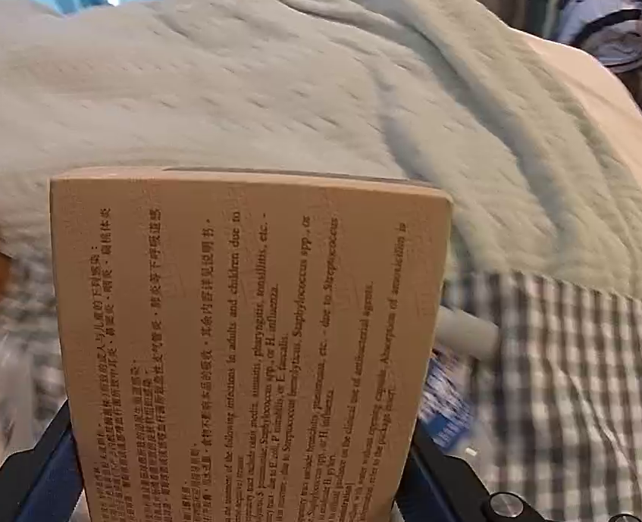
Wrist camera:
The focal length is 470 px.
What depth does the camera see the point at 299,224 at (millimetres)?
78 millimetres.

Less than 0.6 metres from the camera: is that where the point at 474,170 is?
Yep.

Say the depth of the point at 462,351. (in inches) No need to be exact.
11 inches.

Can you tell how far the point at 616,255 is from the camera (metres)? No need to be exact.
0.35 metres.

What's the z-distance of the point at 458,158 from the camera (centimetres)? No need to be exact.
38 centimetres.

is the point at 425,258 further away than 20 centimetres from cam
Nope.

